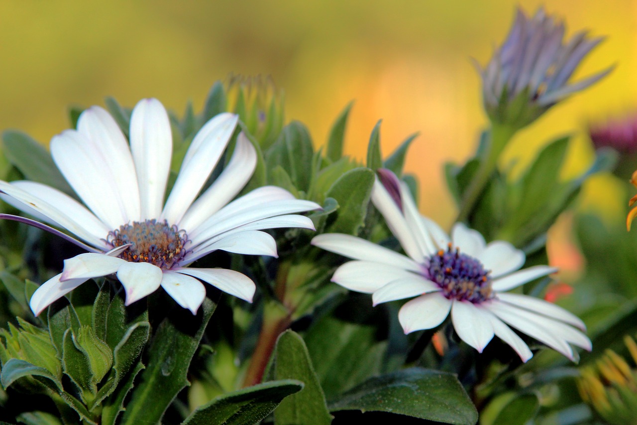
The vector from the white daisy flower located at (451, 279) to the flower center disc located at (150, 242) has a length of 2.3 in.
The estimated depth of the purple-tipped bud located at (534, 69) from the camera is 9.1 in.
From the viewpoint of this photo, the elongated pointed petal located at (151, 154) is 7.3 in away.
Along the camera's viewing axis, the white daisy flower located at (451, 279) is 7.4 in out.
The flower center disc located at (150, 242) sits 6.9 in from the camera.
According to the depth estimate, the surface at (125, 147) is 7.3 in from the camera.
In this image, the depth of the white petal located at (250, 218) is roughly 6.7 in.
